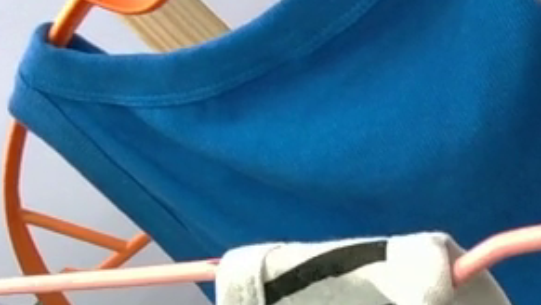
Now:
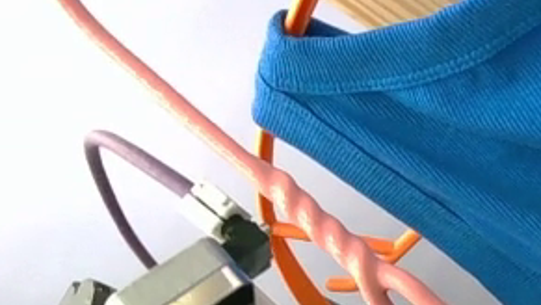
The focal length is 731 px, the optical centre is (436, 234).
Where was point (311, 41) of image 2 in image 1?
[68, 53]
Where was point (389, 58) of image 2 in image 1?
[134, 80]
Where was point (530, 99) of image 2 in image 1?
[245, 134]
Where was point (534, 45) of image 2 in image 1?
[252, 93]
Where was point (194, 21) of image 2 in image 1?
out of view
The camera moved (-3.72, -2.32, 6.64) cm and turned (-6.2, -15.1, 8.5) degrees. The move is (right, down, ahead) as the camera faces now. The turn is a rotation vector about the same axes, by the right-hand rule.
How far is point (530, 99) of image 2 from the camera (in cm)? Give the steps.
Same point in image 1: (245, 134)
Lens distortion: small
Without the rotation = (245, 134) rotated by (6.2, 15.1, -8.5) degrees = (421, 72)
Shift in x = 421 − 530 = -109 px
Pixels from centre = 421 − 436 = -15 px
Depth = (focal length × move right − pixels from centre × move ahead) / shift = (731 × (-3.72) − (-15) × 6.64) / (-109) = (-2719.32 − (-99.6)) / (-109) = -2619.72 / (-109) = 24.0 cm
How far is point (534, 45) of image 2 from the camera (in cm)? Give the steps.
Same point in image 1: (252, 93)
Lens distortion: small
Without the rotation = (252, 93) rotated by (6.2, 15.1, -8.5) degrees = (421, 30)
Shift in x = 421 − 534 = -113 px
Pixels from centre = 421 − 436 = -15 px
Depth = (focal length × move right − pixels from centre × move ahead) / shift = (731 × (-3.72) − (-15) × 6.64) / (-113) = (-2719.32 − (-99.6)) / (-113) = -2619.72 / (-113) = 23.2 cm
